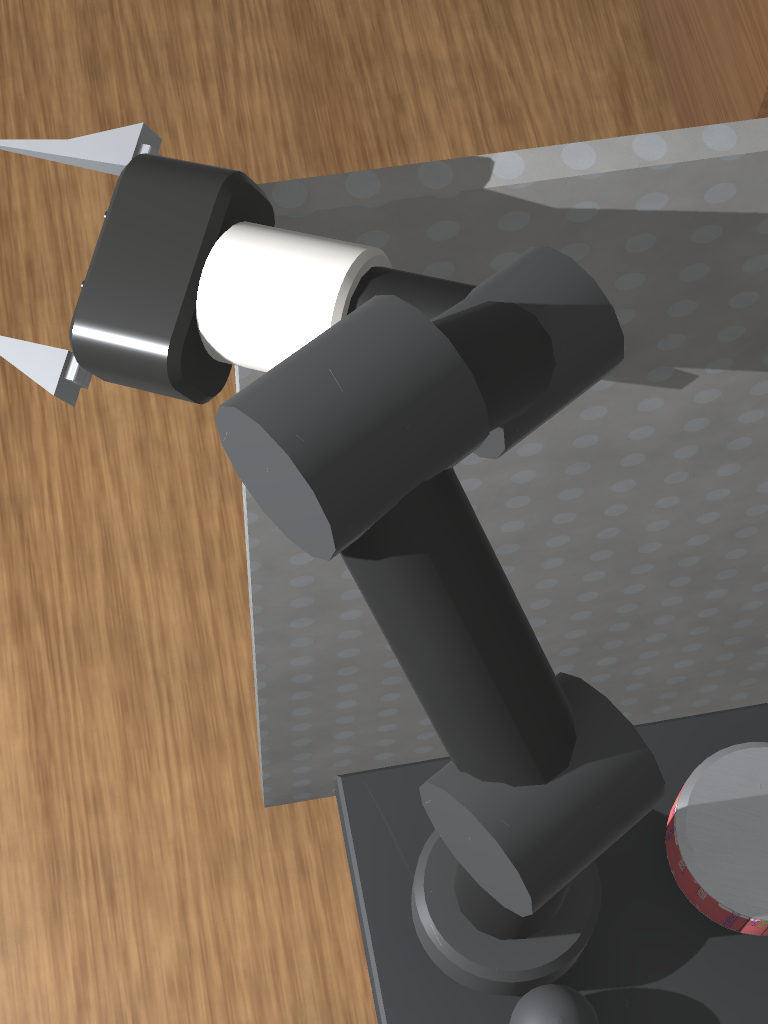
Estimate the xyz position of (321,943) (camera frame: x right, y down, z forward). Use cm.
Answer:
(-5.6, 38.3, 168.5)

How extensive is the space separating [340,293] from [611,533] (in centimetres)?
55.9

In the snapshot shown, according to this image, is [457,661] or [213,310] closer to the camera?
[457,661]

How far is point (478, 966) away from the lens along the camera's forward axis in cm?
83.6

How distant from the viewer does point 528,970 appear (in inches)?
32.90

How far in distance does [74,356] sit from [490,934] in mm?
324

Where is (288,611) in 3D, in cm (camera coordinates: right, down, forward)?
(-6.8, 7.1, 134.9)

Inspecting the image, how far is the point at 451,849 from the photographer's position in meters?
0.750

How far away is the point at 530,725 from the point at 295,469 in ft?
0.474

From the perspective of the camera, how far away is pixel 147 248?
853mm

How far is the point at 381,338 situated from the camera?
636 millimetres

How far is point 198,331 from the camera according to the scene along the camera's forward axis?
85.1 centimetres

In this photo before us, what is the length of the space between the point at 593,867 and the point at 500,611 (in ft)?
0.745

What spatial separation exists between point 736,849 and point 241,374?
0.378 metres

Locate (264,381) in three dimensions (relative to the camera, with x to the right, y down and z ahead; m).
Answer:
(-0.040, -0.044, 0.639)

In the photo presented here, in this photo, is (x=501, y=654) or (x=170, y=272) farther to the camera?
(x=170, y=272)

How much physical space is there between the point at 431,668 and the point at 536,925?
0.199 meters

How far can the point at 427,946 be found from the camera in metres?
0.859

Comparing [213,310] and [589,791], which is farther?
[213,310]

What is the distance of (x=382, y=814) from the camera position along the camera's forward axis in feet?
2.955

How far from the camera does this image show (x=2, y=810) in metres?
1.728
